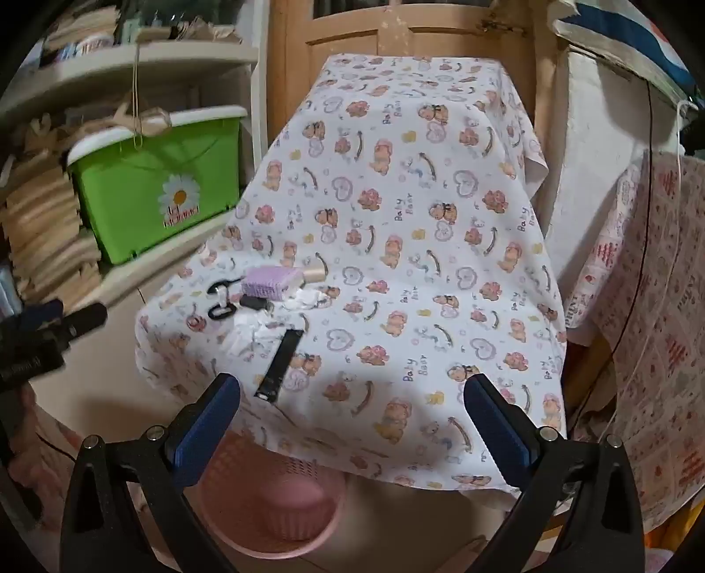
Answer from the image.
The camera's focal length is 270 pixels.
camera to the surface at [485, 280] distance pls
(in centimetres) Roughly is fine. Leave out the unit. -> 35
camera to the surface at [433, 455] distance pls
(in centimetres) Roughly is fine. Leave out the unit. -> 19
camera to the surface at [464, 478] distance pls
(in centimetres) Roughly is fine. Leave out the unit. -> 19
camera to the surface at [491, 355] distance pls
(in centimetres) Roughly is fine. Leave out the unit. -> 28
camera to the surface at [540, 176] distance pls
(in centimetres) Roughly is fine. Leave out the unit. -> 39
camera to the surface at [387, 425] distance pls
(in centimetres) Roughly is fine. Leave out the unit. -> 21
